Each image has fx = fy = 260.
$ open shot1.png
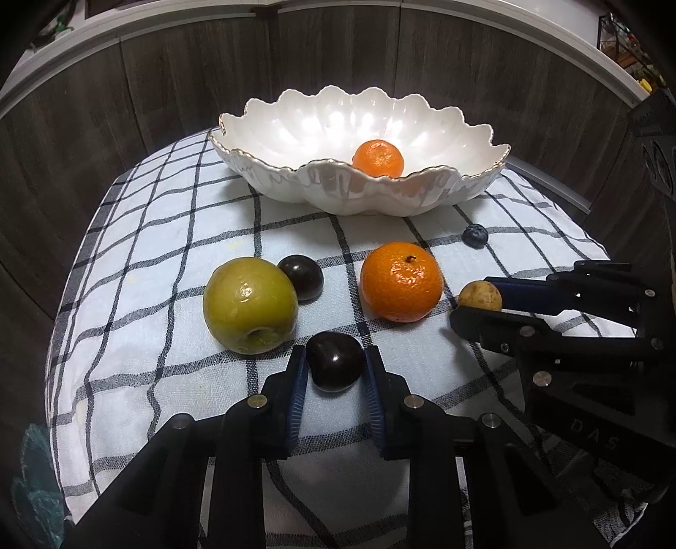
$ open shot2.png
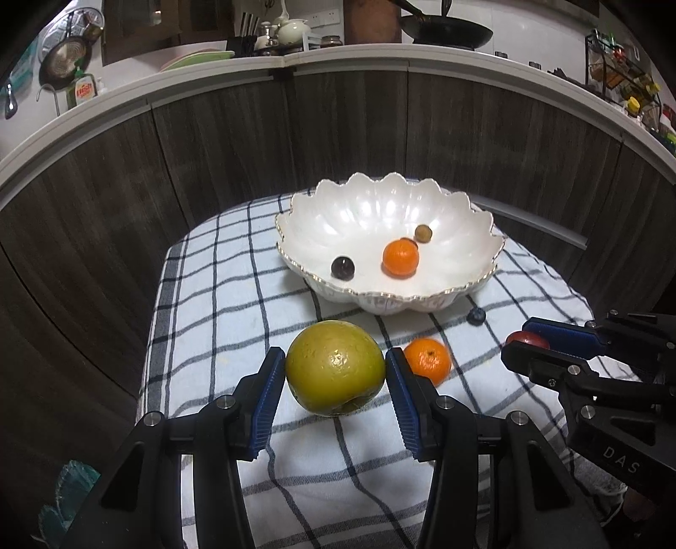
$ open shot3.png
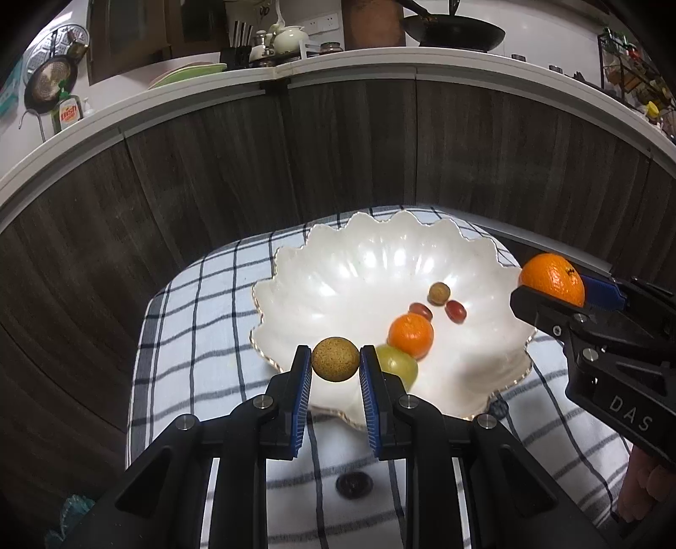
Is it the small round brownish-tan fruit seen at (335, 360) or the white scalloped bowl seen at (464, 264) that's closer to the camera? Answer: small round brownish-tan fruit
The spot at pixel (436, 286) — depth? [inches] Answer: 11.2
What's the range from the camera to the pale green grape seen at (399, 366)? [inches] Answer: 7.7
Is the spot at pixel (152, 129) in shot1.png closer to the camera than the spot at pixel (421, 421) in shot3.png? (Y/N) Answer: N.
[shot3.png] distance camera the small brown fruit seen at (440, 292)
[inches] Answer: 11.0
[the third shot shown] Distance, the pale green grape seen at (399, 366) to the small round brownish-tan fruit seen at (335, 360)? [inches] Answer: 4.0
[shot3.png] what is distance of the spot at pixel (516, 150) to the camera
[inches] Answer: 15.2
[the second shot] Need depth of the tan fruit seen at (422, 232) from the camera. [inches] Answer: 13.8
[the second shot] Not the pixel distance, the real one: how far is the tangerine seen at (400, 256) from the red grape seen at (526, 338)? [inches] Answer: 7.6
